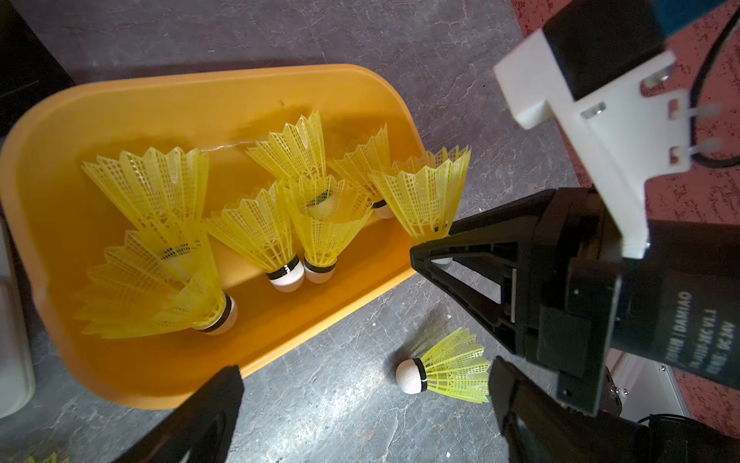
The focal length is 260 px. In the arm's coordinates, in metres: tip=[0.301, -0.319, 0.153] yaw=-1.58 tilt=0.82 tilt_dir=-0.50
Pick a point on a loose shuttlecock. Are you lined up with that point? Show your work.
Loose shuttlecock: pixel (444, 369)
Where the gripper would land, going straight down: (312, 343)
Offset right in the picture: about 0.133 m
Offset up in the picture: about -0.036 m
Picture right, in the arm's axes = (cos(yaw), sin(yaw)) = (cos(-1.58), sin(-1.58)) = (-0.009, -1.000)
Picture up, in the arm's axes = (-sin(yaw), cos(yaw)) = (1.000, -0.009)
Move = offset right * picture right + offset up * picture up = 0.133 * (-0.009, -1.000) + (-0.036) * (1.000, -0.009) = (-0.037, -0.133) m
Target = tip + move = (0.301, -0.319) + (-0.037, -0.133) = (0.264, -0.452) m
Length of the move = sqrt((-0.037)^2 + (-0.133)^2) = 0.138 m
Lined up (within 0.02 m)? 0.138 >= 0.02, so no
